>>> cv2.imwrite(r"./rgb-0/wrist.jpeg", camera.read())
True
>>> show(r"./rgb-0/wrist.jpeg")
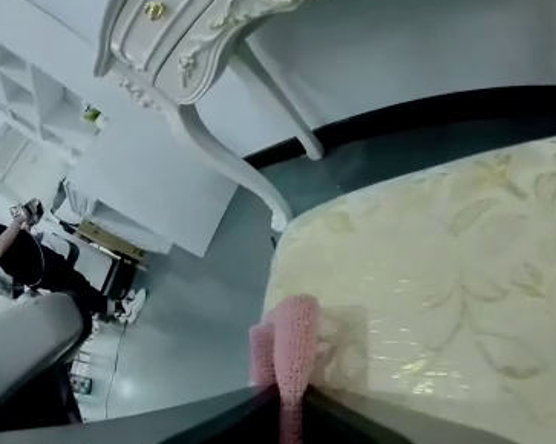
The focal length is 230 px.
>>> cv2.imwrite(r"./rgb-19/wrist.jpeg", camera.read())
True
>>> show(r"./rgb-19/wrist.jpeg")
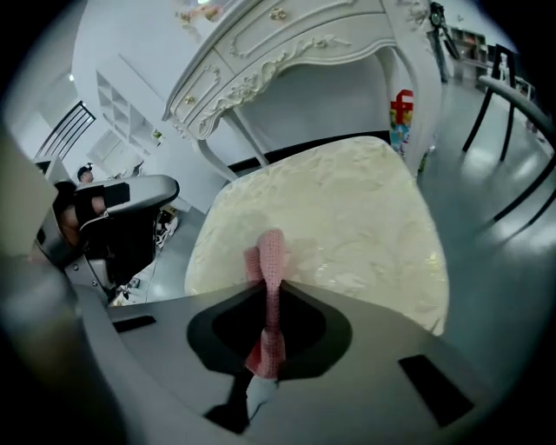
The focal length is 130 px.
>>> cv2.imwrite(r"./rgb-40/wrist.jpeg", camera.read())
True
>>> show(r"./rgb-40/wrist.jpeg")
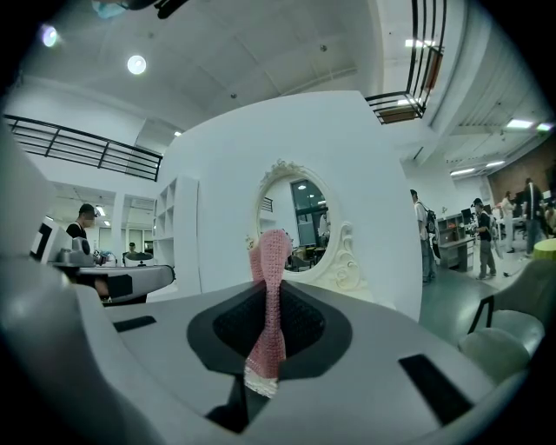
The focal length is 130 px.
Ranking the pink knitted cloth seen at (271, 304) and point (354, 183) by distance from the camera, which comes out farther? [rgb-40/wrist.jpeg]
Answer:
Point (354, 183)
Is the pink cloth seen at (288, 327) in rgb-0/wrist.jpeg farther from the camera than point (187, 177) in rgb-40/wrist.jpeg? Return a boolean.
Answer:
False
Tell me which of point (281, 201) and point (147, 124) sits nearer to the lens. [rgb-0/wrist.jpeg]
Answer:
Point (281, 201)
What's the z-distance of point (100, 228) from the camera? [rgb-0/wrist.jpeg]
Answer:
1880 millimeters
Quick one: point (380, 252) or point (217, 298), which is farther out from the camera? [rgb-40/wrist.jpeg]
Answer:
Point (380, 252)
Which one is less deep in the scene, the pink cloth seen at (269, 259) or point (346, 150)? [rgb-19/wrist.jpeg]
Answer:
The pink cloth seen at (269, 259)
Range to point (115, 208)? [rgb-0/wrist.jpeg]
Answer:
935 millimeters
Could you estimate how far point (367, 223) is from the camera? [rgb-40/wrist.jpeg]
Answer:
532 millimeters
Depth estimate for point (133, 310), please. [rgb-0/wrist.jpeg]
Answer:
1480 millimeters
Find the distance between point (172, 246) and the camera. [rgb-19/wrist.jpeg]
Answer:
1300 millimeters
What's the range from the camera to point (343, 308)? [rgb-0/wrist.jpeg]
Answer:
105 millimeters
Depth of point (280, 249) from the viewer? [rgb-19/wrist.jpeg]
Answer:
105 millimeters
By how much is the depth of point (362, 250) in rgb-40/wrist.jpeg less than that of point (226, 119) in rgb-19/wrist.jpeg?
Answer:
197 millimeters
